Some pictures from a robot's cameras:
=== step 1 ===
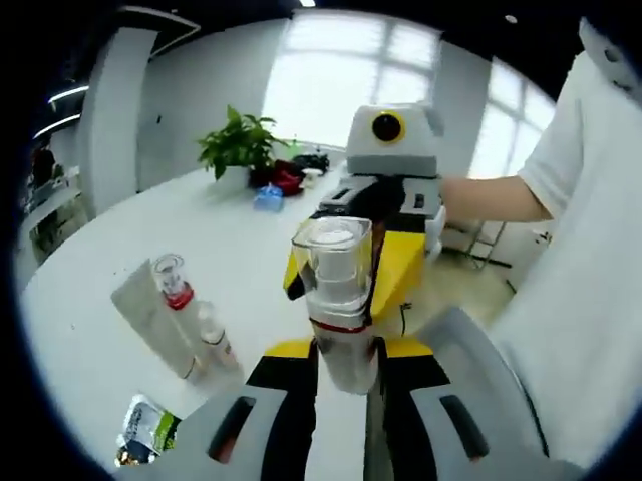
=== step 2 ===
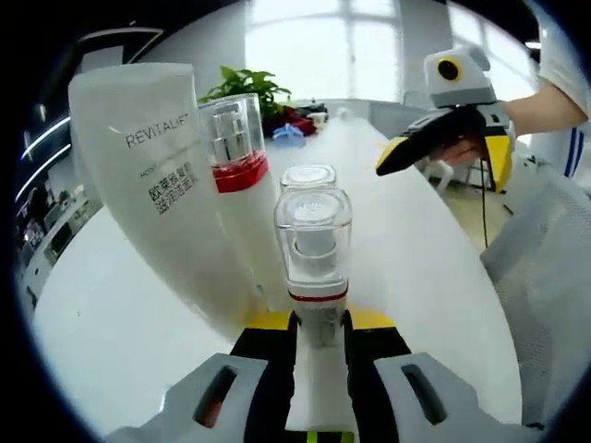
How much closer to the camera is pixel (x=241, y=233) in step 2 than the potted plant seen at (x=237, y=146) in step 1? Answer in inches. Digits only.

22.9

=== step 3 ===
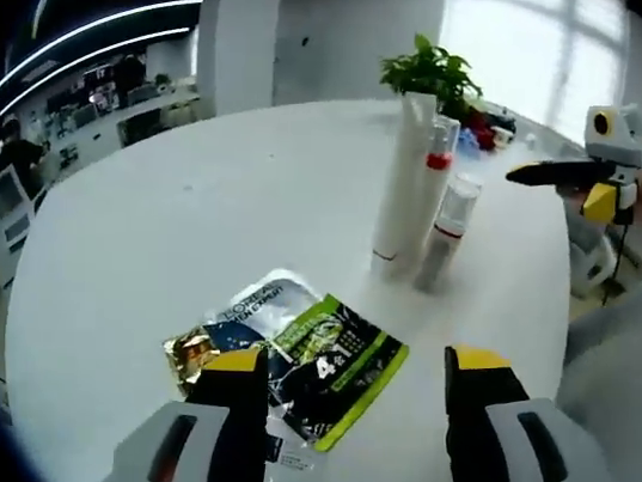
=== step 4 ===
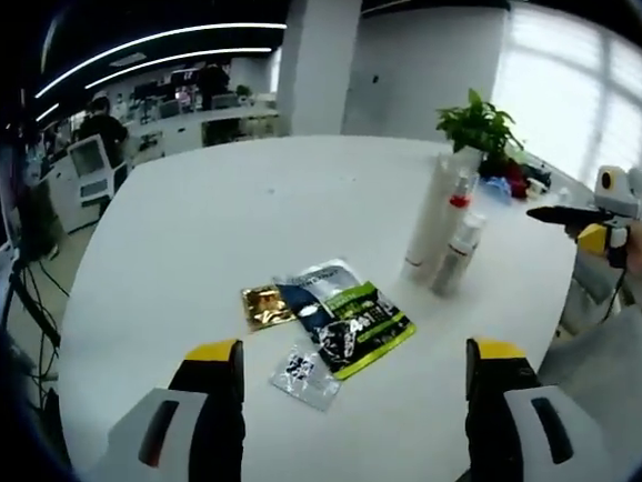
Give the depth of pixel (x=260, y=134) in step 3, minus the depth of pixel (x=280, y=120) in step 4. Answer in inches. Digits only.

-80.1

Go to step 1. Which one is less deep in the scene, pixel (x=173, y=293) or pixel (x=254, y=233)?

pixel (x=173, y=293)

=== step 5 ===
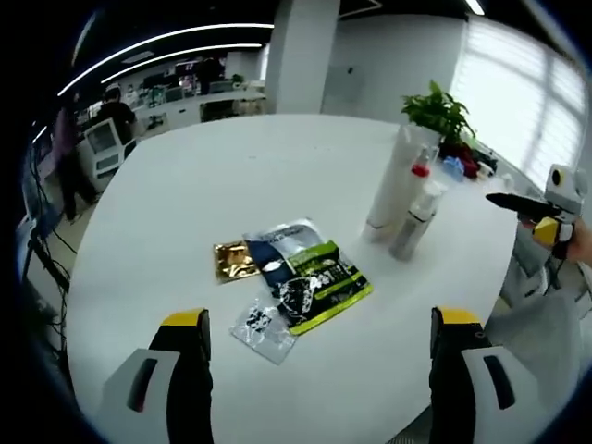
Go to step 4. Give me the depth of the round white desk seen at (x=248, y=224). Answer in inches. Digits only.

16.4

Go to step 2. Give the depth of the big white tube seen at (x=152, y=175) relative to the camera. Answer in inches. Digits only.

1.6

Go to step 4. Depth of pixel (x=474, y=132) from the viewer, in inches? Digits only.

26.9

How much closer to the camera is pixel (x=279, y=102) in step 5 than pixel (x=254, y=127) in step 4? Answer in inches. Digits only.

23.4

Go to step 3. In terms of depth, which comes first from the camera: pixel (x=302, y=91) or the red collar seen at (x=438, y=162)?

red collar seen at (x=438, y=162)

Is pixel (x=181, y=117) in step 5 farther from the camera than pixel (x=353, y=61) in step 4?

No.

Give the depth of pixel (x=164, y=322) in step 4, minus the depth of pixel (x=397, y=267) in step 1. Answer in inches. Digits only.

5.7

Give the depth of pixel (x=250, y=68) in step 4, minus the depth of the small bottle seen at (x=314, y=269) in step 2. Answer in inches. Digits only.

162.0

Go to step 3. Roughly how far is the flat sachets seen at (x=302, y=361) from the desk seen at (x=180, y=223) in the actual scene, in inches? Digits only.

10.4

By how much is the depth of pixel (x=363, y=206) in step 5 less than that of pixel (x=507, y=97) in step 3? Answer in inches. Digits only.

40.5

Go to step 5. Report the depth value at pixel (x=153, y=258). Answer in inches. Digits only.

8.4

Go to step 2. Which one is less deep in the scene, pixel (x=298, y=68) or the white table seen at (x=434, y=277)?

white table seen at (x=434, y=277)

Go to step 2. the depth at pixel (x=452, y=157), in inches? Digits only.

6.8

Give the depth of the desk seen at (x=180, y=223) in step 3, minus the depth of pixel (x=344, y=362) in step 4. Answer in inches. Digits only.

4.3

